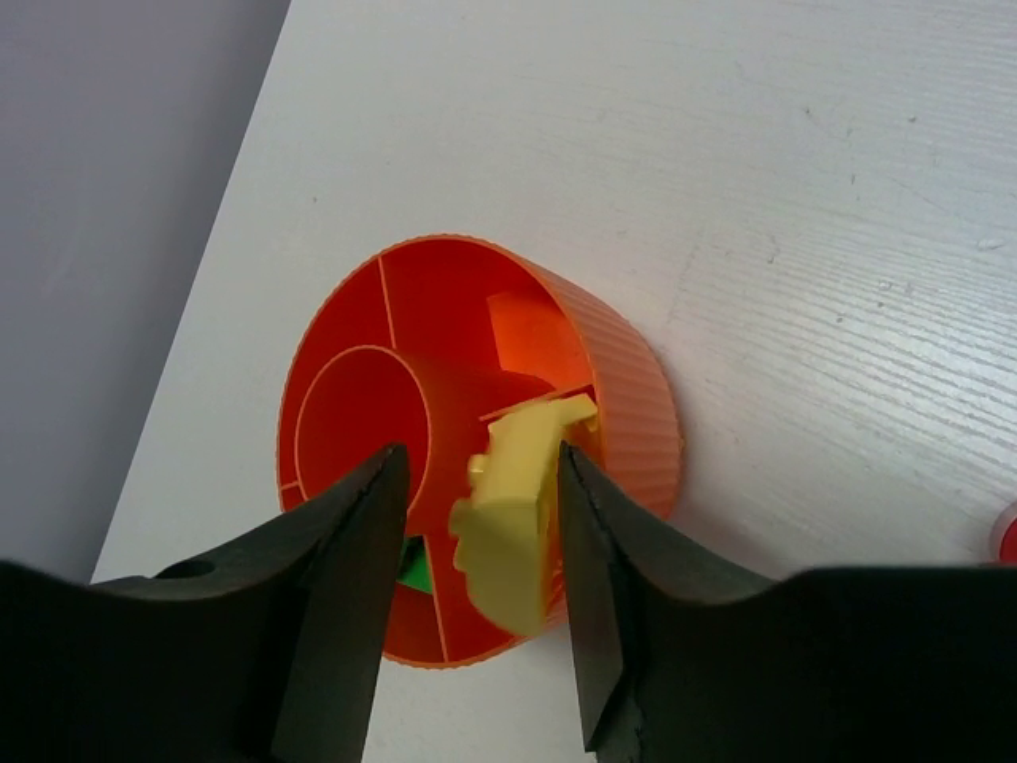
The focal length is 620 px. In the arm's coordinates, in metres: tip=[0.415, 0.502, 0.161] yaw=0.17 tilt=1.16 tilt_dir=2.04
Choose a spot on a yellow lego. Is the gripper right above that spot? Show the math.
Yellow lego: at (506, 520)
Where the gripper would land: (521, 463)
Error right in the image ≈ -0.003 m
Error up in the image ≈ -0.015 m
Image right, in the arm's axes = (cos(yaw), sin(yaw)) = (cos(0.17), sin(0.17)) = (0.986, 0.169)
Image up, in the arm's axes = (-sin(yaw), cos(yaw)) = (-0.169, 0.986)
Move = error right · image right + error up · image up = -0.003 · (0.986, 0.169) + (-0.015) · (-0.169, 0.986) = (0.000, -0.015) m
New position = tip + move = (0.415, 0.502) + (0.000, -0.015) = (0.415, 0.487) m
Length of the move = √(0.000² + (-0.015)²) = 0.015 m
Lined up (within 0.02 m)? 0.015 < 0.02, so yes
